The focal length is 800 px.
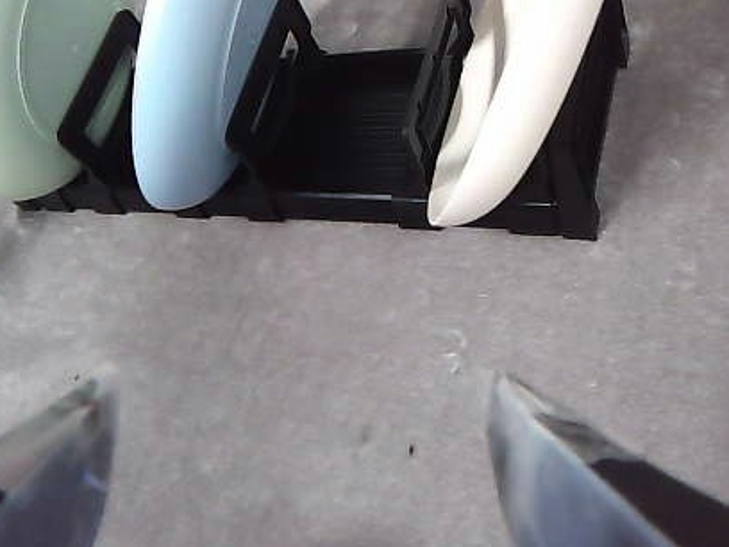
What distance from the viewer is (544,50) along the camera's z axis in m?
0.270

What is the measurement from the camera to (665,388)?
0.352m

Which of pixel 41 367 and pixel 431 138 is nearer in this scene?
pixel 431 138

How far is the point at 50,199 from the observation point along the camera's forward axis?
1.778ft

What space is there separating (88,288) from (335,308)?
0.590ft

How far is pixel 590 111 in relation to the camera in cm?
38.1

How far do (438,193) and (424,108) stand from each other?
1.67 inches

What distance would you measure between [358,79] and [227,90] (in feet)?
0.427

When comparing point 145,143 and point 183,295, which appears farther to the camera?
point 183,295

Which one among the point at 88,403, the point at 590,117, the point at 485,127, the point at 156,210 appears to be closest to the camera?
the point at 88,403

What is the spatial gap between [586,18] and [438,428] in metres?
0.195

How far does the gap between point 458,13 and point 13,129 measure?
0.835 feet

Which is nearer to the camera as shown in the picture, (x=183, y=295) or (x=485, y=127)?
(x=485, y=127)

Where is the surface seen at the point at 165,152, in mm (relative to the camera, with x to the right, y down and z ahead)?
(-92, -56, 367)

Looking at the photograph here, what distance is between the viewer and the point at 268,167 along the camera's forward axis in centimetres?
45.7

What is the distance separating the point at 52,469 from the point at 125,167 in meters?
0.454

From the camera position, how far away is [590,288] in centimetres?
38.5

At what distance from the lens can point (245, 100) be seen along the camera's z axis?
423mm

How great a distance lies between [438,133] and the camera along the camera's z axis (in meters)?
0.424

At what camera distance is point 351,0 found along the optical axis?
548 millimetres

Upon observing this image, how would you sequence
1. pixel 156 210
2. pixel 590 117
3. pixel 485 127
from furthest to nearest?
pixel 156 210
pixel 590 117
pixel 485 127

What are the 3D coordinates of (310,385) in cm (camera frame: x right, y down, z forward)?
(-2.8, 5.7, 41.5)

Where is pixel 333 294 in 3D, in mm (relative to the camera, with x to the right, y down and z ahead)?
(-17, 11, 437)
